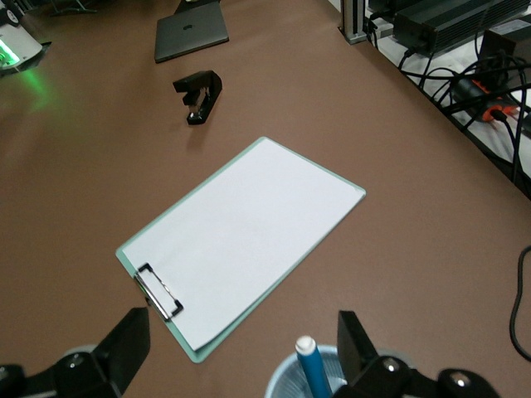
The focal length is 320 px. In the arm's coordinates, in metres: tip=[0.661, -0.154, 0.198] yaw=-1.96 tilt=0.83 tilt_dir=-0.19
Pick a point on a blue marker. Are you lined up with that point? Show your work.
Blue marker: pixel (309, 356)
Going straight down, the gripper lands at: (282, 364)
Offset right in the image: about 0.022 m
Offset up in the image: about 0.001 m
Image right, in the arm's axes = (cos(yaw), sin(yaw)) = (cos(-1.96), sin(-1.96)) = (-0.379, -0.925)
Image up, in the arm's axes = (-sin(yaw), cos(yaw)) = (0.925, -0.379)
Move = offset right * image right + offset up * image up = 0.022 * (-0.379, -0.925) + 0.001 * (0.925, -0.379) = (-0.007, -0.021) m
New position = tip + move = (0.661, -0.154) + (-0.007, -0.021) = (0.654, -0.175) m
Distance to move = sqrt((-0.007)^2 + (-0.021)^2) = 0.022 m
Lined up (within 0.02 m)? 0.022 >= 0.02, so no
